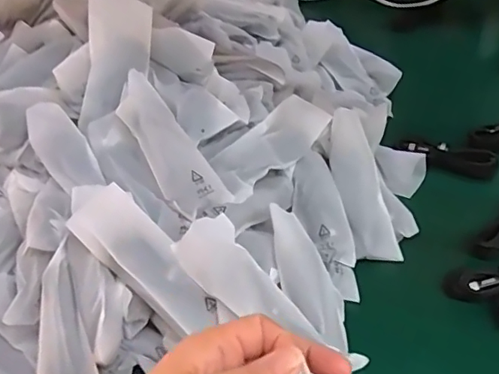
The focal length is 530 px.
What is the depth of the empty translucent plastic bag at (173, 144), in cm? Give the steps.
Edges: (129, 72), (223, 204)
Actual size ≈ 14.4 cm
Size in pixels = √((223 − 129)² + (204 − 72)²) = 162 px
Distance = focal length × actual size ÷ size in pixels = 530 × 14.4 ÷ 162 = 47.1 cm
